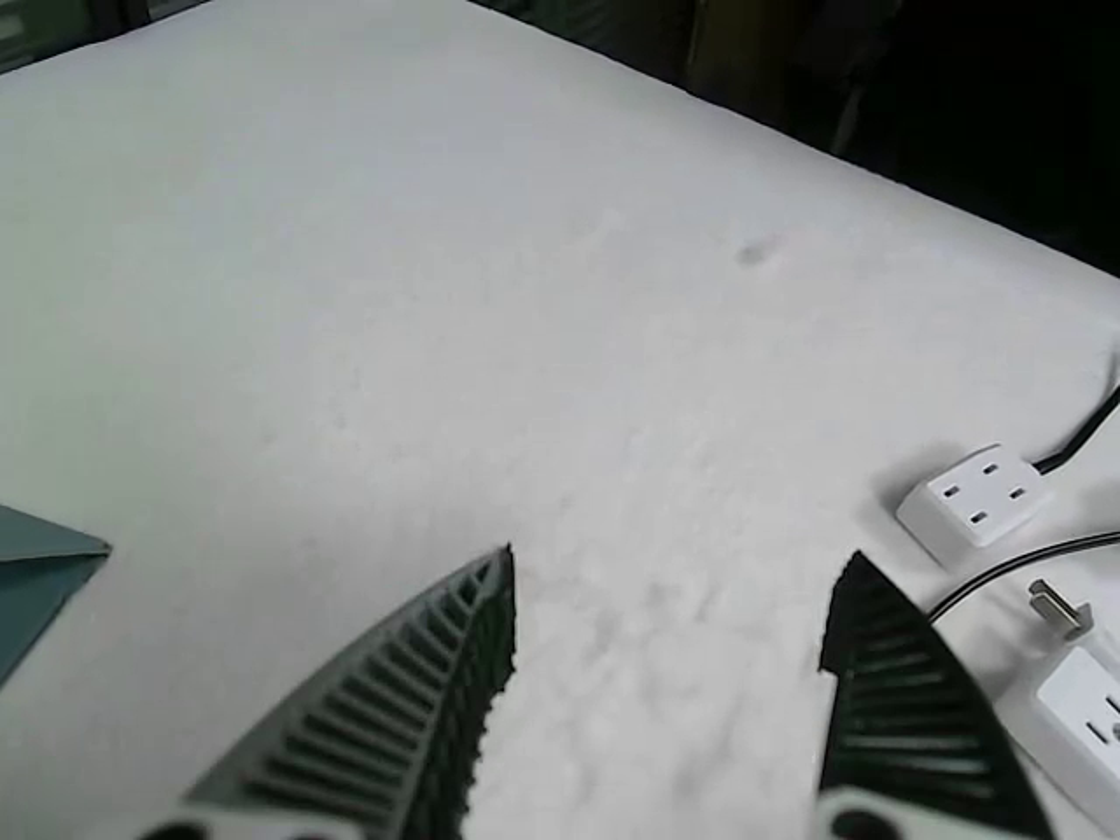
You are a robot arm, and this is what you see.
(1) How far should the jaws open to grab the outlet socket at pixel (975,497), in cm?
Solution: 2.8 cm
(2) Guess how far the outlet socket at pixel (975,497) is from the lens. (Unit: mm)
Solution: 270 mm
